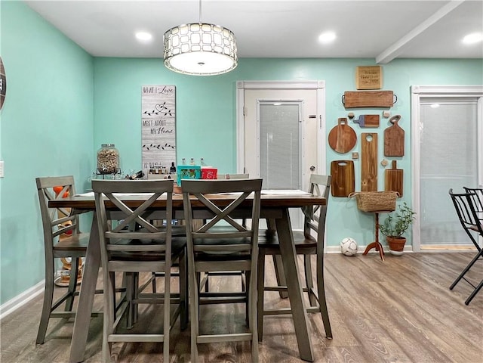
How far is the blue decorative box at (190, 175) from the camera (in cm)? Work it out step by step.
Opposite edges: (176, 175), (201, 175)
Physical span ≈ 15.8 cm
Span in the image = 201 − 176 = 25 px
Focal length ≈ 320 px
Depth = focal length × physical span ÷ span in the image = 320 × 15.8 ÷ 25 = 202.2 cm
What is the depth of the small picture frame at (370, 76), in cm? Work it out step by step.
Opposite edges: (355, 77), (382, 77)
Physical span ≈ 34.8 cm
Span in the image = 382 − 355 = 27 px
Depth = focal length × physical span ÷ span in the image = 320 × 34.8 ÷ 27 = 412.4 cm
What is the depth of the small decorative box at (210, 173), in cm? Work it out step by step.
Opposite edges: (201, 172), (217, 172)
Physical span ≈ 11.2 cm
Span in the image = 217 − 201 = 16 px
Depth = focal length × physical span ÷ span in the image = 320 × 11.2 ÷ 16 = 224.0 cm
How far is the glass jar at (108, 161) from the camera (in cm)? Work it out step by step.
Opposite edges: (108, 143), (108, 174)
Physical span ≈ 35.8 cm
Span in the image = 174 − 143 = 31 px
Depth = focal length × physical span ÷ span in the image = 320 × 35.8 ÷ 31 = 369.5 cm
